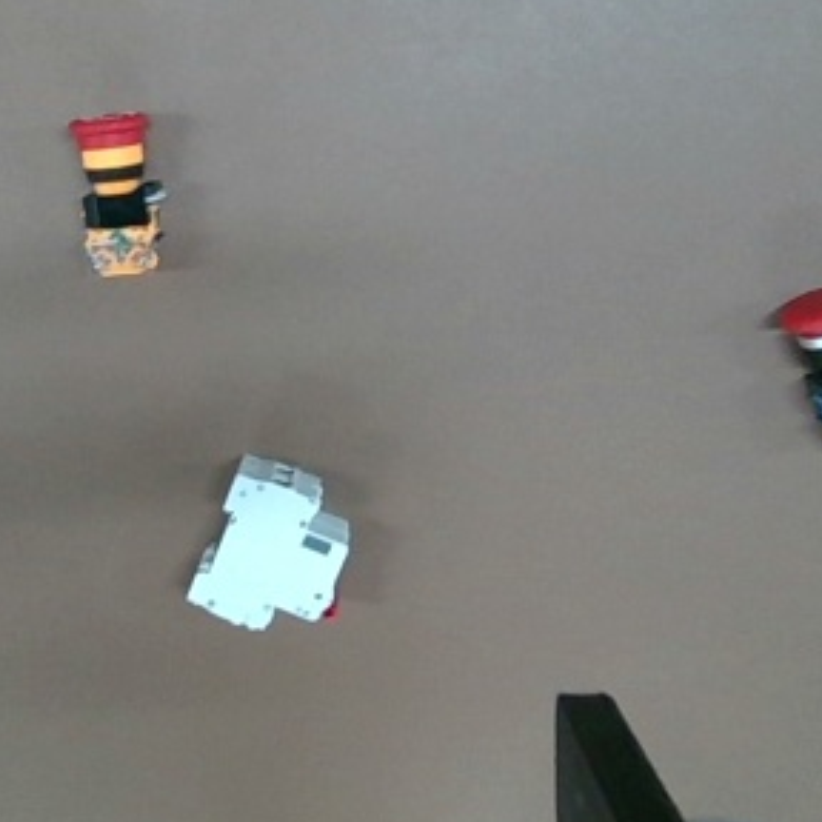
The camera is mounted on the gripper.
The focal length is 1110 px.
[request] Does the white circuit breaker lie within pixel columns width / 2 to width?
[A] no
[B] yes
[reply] A
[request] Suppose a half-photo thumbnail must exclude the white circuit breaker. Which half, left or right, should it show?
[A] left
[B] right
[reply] B
